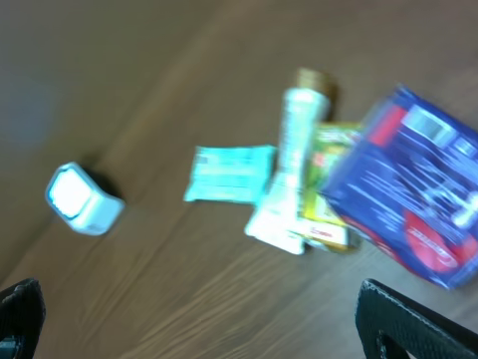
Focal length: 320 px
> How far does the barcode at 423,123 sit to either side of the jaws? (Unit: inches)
Right by 7.4 inches
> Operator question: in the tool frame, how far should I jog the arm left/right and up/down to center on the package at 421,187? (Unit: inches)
Right by 7.2 inches and down by 1.8 inches
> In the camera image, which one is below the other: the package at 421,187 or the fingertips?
The fingertips
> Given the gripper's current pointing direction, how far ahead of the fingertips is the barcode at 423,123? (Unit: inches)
Approximately 7.6 inches
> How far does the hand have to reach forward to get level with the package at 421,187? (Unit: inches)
Approximately 6.5 inches
